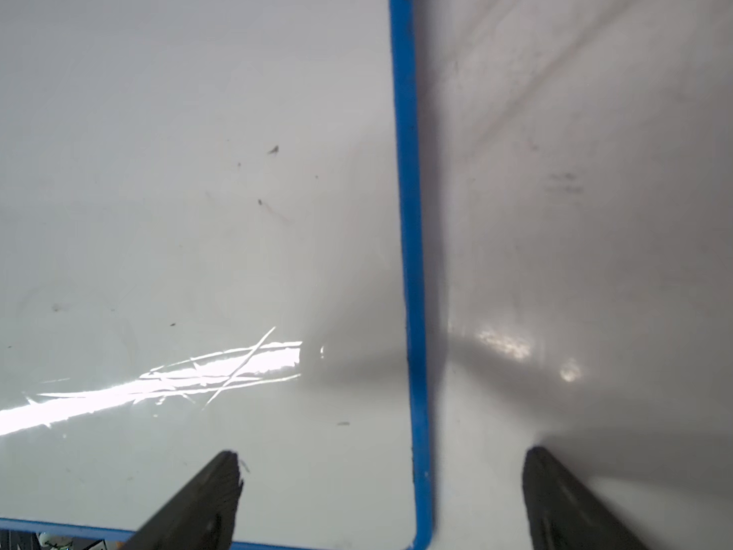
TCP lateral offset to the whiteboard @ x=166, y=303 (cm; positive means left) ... 8
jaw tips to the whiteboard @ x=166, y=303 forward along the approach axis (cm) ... 5
